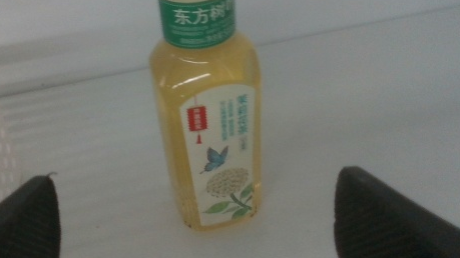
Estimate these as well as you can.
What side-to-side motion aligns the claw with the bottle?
8 millimeters right
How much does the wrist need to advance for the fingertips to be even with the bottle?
127 millimeters
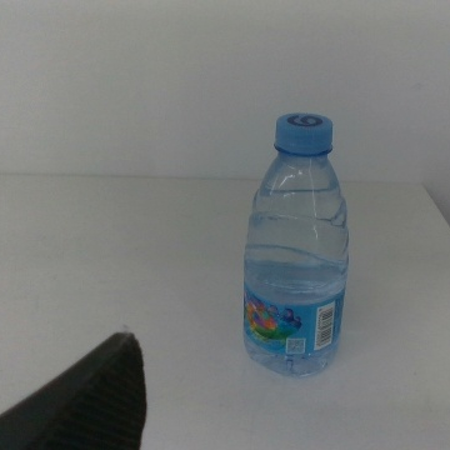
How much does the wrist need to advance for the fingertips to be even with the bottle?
203 millimeters
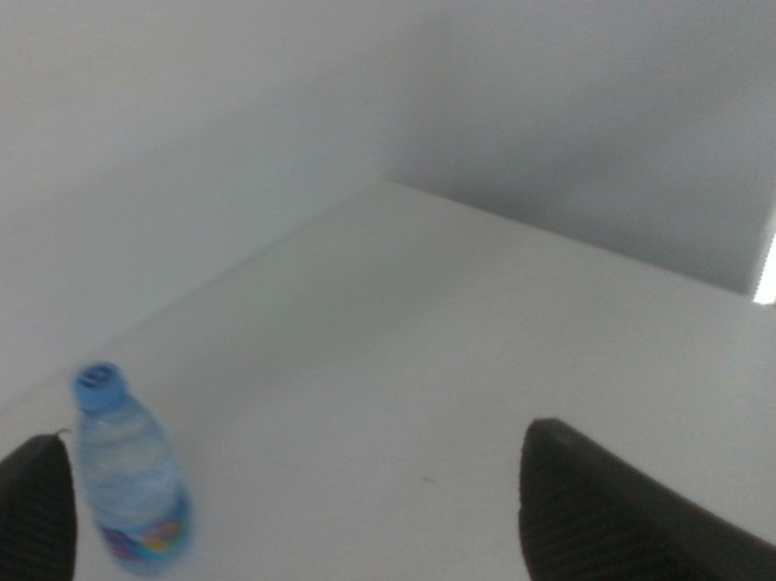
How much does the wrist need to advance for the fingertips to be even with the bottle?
284 millimeters
